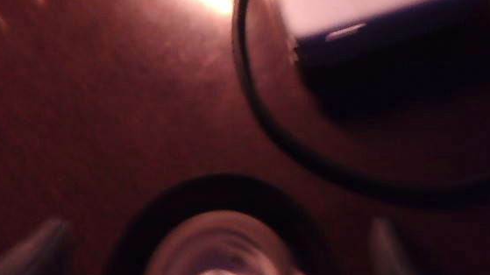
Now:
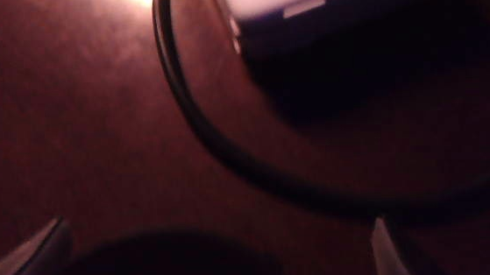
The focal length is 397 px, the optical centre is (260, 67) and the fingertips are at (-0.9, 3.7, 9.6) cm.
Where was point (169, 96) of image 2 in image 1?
[241, 93]
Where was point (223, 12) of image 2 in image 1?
[285, 30]
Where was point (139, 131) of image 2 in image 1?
[219, 117]
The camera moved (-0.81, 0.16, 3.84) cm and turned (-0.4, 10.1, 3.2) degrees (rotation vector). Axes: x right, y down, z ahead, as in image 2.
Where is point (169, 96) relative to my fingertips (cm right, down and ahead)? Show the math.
In image 1: (241, 93)
Lens distortion: small
With the camera's turn undone = (241, 93) rotated by (0.4, -10.1, -3.2) degrees = (171, 94)
Disparity in x = 171 − 169 = 2 px, too small to triangulate
Depth by eye ≈ 13.0 cm
Right of the camera = (x − centre x) × depth ÷ focal length = (169 − 260) × 13.0 ÷ 397 = -3.0 cm
Down from the camera = (y − centre y) × depth ÷ focal length = (96 − 67) × 13.0 ÷ 397 = 0.9 cm
Offset = (right, down, depth) − fingertips = (-3.0, 0.9, 13.0) − (-0.9, 3.7, 9.6) = (-2.1, -2.8, 3.4) cm
Between the fingers? no
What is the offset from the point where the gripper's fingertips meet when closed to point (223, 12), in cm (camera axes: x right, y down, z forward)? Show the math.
In image 1: (285, 30)
Lens distortion: small
With the camera's turn undone = (285, 30) rotated by (0.4, -10.1, -3.2) degrees = (213, 28)
Disparity in y = 28 − 12 = 16 px
Pixels from centre = 28 − 67 = -39 px
Depth = (focal length × move down − pixels from centre × move ahead) ÷ disparity = (397 × 0.16 − (-39) × 3.84) ÷ 16 = (63.52 − (-149.76)) ÷ 16 = 213.28 ÷ 16 = 13.3 cm
Right of the camera = (x − centre x) × depth ÷ focal length = (223 − 260) × 13.3 ÷ 397 = -1.2 cm
Down from the camera = (y − centre y) × depth ÷ focal length = (12 − 67) × 13.3 ÷ 397 = -1.8 cm
Offset = (right, down, depth) − fingertips = (-1.2, -1.8, 13.3) − (-0.9, 3.7, 9.6) = (-0.3, -5.5, 3.7) cm
Between the fingers? no
